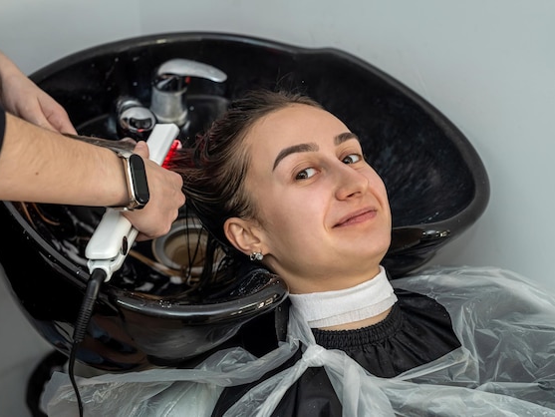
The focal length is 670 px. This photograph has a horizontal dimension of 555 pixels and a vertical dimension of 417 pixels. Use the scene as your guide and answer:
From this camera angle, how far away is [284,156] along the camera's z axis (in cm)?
104

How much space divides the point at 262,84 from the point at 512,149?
0.51 metres

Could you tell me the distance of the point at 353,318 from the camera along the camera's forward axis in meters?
1.04

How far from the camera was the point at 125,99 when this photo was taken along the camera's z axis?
1306 millimetres

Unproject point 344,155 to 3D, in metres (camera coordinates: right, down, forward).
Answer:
(0.11, -0.09, 1.08)

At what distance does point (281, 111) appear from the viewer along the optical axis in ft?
3.64

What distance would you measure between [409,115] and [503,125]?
0.57ft

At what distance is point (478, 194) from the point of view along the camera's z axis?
1.15m

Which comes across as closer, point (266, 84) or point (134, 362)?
point (134, 362)

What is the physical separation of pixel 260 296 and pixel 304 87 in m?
0.62

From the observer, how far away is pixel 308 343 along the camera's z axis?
3.34 feet

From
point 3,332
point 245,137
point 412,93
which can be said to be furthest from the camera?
point 3,332

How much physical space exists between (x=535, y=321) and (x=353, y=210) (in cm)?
38

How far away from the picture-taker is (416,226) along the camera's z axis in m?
1.08

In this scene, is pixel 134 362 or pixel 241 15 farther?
pixel 241 15

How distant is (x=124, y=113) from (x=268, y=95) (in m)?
0.28

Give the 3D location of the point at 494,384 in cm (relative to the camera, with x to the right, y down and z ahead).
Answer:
(33, 27, 102)

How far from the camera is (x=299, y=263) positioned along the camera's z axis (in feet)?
3.39

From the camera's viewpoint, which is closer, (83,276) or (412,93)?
(83,276)

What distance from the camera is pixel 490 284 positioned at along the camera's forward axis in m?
1.17

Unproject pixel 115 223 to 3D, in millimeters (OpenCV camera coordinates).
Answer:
(-214, 20, 882)

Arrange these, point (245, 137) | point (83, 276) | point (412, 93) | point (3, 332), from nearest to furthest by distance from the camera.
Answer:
1. point (83, 276)
2. point (245, 137)
3. point (412, 93)
4. point (3, 332)

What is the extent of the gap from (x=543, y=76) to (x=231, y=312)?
2.29 ft
